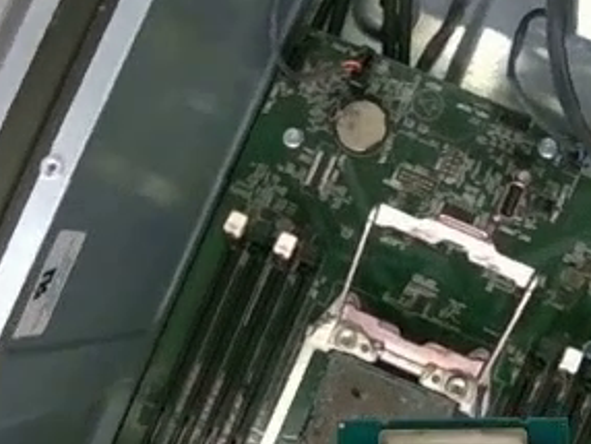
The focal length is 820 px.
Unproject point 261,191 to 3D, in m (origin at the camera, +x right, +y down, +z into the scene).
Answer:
(-0.013, -0.012, 0.331)

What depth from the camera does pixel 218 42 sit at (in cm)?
26.4

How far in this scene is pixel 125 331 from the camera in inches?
11.71

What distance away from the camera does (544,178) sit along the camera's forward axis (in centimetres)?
31.4

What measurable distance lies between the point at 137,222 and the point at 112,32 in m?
0.091

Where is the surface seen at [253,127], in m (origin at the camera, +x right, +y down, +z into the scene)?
(-0.016, -0.038, 0.334)

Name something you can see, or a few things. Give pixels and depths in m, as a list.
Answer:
- cpu cover (457, 240): 0.316 m

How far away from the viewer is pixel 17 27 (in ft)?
1.238

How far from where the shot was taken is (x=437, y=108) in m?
0.322

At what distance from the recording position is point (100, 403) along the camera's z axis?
0.307 metres

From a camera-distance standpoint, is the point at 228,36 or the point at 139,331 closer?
the point at 228,36

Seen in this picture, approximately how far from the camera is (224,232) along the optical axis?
1.043 feet

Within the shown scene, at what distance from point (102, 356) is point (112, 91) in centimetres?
12.6

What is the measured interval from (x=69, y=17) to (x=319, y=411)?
0.608 feet

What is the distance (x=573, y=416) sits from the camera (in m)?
0.300

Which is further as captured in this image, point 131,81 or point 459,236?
point 459,236

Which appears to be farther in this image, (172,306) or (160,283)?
(172,306)
